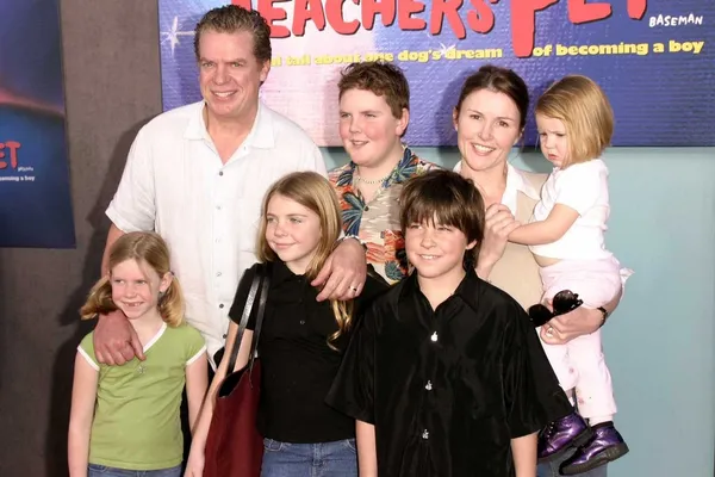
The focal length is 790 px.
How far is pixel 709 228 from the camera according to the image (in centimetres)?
282

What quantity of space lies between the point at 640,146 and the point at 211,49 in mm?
1545

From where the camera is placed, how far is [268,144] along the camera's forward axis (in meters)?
2.33

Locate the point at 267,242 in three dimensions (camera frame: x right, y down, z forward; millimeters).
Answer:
(-243, 11, 2129)

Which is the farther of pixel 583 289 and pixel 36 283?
pixel 36 283

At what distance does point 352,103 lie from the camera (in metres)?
2.20

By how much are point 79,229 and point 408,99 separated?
6.06 feet

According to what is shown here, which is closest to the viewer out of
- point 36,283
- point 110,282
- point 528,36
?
point 110,282

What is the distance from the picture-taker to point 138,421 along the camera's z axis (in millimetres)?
2215

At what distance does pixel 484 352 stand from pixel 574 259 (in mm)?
480

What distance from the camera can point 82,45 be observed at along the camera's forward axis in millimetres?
3348

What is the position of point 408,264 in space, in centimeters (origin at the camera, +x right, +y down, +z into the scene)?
(14, 7, 218)

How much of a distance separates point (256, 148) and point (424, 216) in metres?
0.70

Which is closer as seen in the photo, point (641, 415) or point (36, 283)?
point (641, 415)

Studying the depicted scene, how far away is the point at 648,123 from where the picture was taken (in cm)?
277

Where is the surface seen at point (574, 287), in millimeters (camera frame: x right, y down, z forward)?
(573, 130, 2076)

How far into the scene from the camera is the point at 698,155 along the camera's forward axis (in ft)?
9.11

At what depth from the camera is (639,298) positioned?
290 cm

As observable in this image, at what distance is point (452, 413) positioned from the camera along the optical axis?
1.81 meters

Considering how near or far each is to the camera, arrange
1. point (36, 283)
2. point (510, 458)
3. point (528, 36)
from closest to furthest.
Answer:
point (510, 458)
point (528, 36)
point (36, 283)

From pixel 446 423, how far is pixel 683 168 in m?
1.53

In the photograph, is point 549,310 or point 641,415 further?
point 641,415

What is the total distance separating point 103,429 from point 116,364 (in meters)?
0.20
